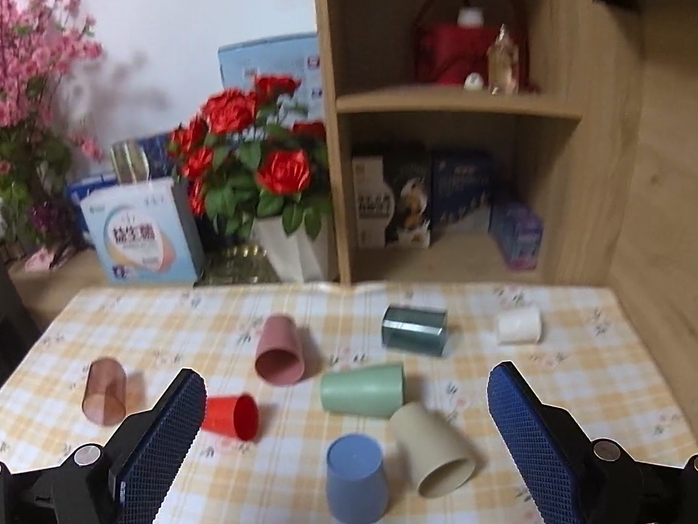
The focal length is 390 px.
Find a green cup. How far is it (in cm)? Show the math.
Pixel: (365, 391)
Opposite edges: (321, 390), (404, 390)
Size in pixels = 404 - 321 = 83 px
Real size ≈ 10.6 cm
Depth = focal length · real size / size in pixels = 390 · 10.6 / 83 = 49.8 cm
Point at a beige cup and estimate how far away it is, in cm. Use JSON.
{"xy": [435, 451], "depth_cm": 37.4}
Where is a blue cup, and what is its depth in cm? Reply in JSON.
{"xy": [354, 485], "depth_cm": 32.3}
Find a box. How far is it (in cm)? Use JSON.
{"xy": [141, 226], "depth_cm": 80.7}
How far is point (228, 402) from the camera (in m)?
0.458
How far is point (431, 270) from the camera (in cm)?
83.6
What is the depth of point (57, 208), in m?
0.992
